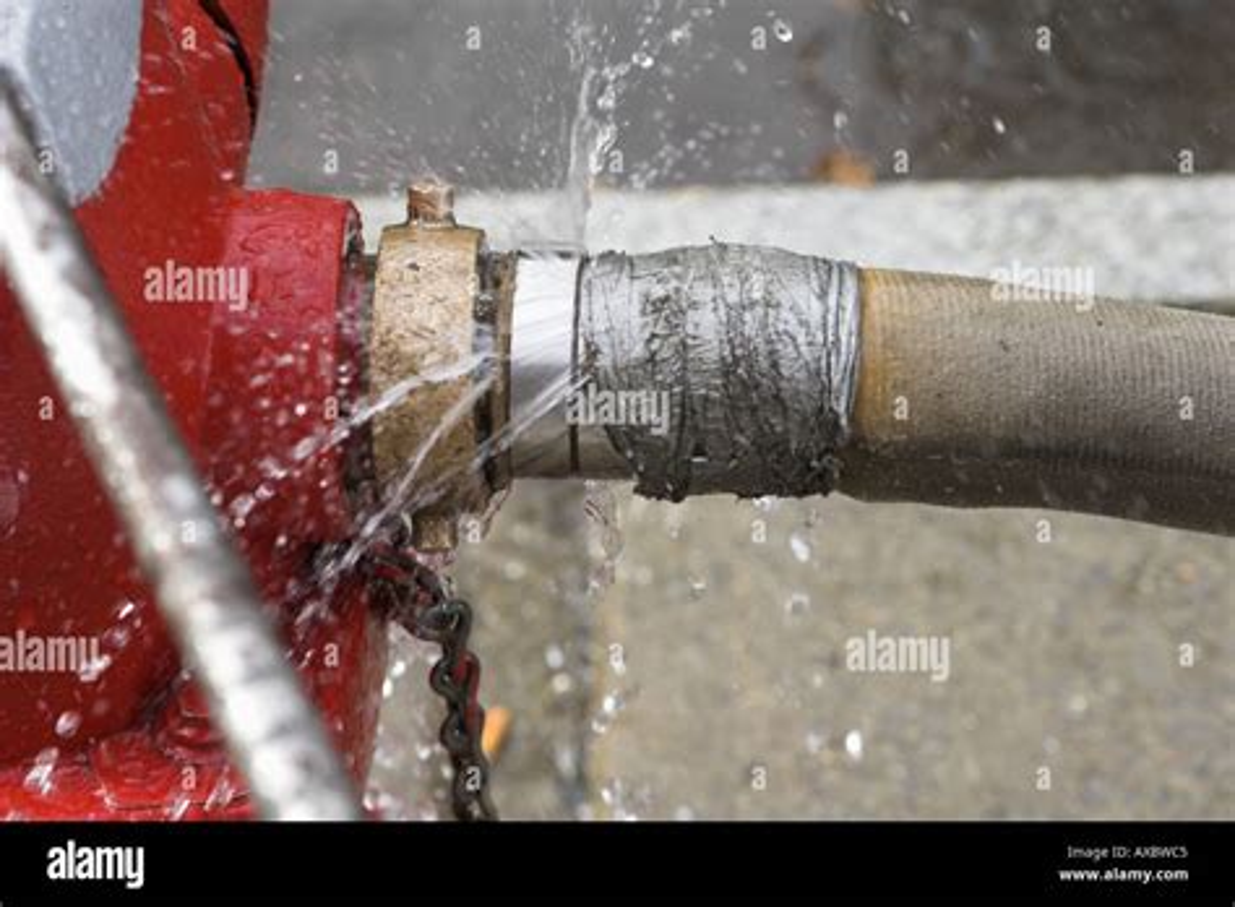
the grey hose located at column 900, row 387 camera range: 96.2 centimeters
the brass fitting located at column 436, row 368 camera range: 95.2 centimeters
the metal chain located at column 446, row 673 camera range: 104.2 centimeters
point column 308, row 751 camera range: 70.9 centimeters
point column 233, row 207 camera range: 98.8 centimeters
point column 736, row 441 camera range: 96.9 centimeters
